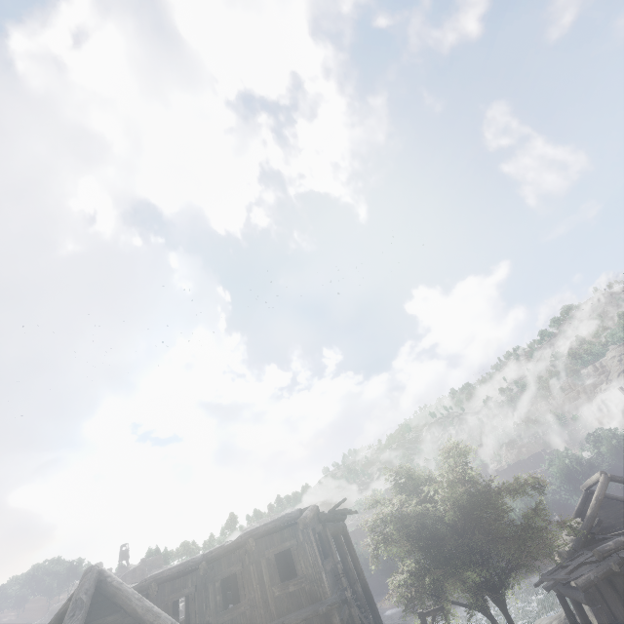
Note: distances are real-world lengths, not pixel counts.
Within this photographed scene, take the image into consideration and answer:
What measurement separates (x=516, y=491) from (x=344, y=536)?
11822 millimetres

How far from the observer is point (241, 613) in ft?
37.5

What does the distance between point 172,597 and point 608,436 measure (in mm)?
71254

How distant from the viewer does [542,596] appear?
128 feet

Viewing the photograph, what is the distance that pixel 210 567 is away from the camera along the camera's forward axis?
12.5 m

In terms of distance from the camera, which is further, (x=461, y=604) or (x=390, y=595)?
(x=390, y=595)

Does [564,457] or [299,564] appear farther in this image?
[564,457]

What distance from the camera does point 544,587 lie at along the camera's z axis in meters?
16.0

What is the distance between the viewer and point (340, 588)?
12.6 metres

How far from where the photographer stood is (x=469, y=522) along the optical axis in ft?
72.2

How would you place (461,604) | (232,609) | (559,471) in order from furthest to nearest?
(559,471) → (461,604) → (232,609)

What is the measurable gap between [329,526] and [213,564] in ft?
16.6

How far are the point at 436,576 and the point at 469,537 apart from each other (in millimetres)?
3115

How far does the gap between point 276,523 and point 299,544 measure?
121 centimetres

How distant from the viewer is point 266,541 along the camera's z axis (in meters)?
12.4

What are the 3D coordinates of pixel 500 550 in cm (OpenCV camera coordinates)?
(1222, 1544, 2020)

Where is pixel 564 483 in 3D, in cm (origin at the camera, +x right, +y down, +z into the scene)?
(4284, 2908, 5303)

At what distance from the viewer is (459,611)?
41188mm

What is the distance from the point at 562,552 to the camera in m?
20.4

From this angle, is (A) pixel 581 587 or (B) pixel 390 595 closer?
(A) pixel 581 587

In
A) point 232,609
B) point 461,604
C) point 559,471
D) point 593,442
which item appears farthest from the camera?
point 593,442

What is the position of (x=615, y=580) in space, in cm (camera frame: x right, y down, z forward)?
(1497, 1324, 1538)

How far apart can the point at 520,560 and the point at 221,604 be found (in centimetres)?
1807
